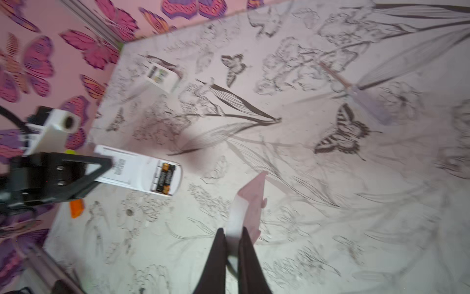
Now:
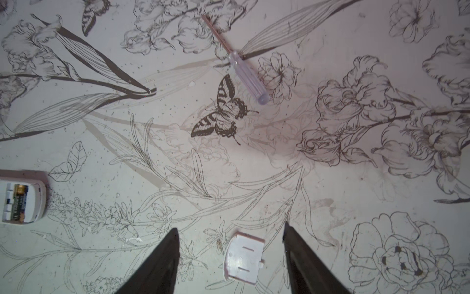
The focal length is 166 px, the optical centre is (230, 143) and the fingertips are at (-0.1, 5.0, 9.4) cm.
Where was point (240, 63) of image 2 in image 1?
[359, 93]
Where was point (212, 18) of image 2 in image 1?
[327, 63]
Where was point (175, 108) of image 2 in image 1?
[298, 131]
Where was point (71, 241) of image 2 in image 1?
[215, 229]
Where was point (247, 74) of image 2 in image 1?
[366, 101]
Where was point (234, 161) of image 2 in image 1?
[360, 175]
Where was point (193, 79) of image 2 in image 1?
[313, 108]
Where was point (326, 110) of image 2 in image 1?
[467, 128]
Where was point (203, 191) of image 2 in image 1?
[330, 200]
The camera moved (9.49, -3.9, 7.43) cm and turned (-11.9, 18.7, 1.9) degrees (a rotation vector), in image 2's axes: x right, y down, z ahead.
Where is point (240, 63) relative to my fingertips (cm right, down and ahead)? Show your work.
Match in image 1: (359, 93)
Lens distortion: small
Without the rotation = (359, 93) rotated by (11.9, -18.7, -1.9) degrees = (292, 62)
Parallax in x = 292 - 240 = 52 px
Pixels from centre = 292 - 230 = 62 px
Depth = (focal length * move right - pixels from centre * move ahead) / parallax = (166 * 9.49 - 62 * 7.43) / 52 = (1575.34 - 460.66) / 52 = 1114.68 / 52 = 21.4 cm
Right of the camera ≈ 1.2 cm
Down from the camera ≈ -9.6 cm
From the fingertips = (right, down, depth) - fingertips = (1.2, -9.6, 21.4) - (-0.1, 5.0, 9.4) = (1.3, -14.6, 12.0) cm
Is that point where the fingertips would close? no
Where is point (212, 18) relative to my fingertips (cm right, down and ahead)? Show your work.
Match in image 1: (327, 63)
Lens distortion: small
Without the rotation = (327, 63) rotated by (11.9, -18.7, -1.9) degrees = (268, 27)
Parallax in x = 268 - 212 = 56 px
Pixels from centre = 268 - 230 = 38 px
Depth = (focal length * move right - pixels from centre * move ahead) / parallax = (166 * 9.49 - 38 * 7.43) / 56 = (1575.34 - 282.34) / 56 = 1293 / 56 = 23.1 cm
Right of the camera ≈ -2.6 cm
Down from the camera ≈ -16.3 cm
From the fingertips = (right, down, depth) - fingertips = (-2.6, -16.3, 23.1) - (-0.1, 5.0, 9.4) = (-2.5, -21.3, 13.7) cm
Is that point where the fingertips would close? no
